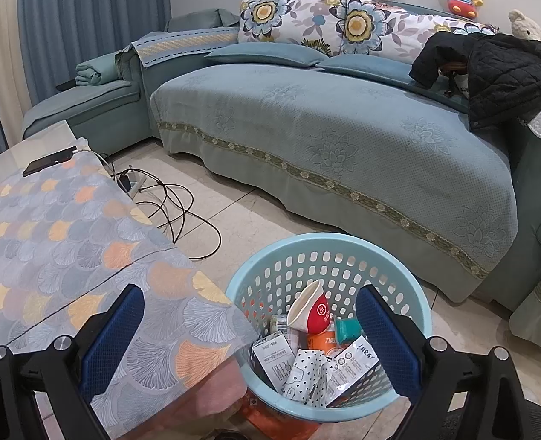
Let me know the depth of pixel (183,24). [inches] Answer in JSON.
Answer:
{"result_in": 67.0}
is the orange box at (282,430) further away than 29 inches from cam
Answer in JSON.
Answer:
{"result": false}
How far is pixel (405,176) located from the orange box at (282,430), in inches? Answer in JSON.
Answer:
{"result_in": 24.2}
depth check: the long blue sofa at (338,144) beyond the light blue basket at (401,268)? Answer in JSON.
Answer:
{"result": true}
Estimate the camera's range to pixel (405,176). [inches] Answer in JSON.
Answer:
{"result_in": 22.8}
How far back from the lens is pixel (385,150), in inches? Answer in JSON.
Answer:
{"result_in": 22.9}
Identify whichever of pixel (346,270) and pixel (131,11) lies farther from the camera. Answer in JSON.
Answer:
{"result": "pixel (131,11)"}
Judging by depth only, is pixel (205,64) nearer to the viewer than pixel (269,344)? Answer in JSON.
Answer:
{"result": false}
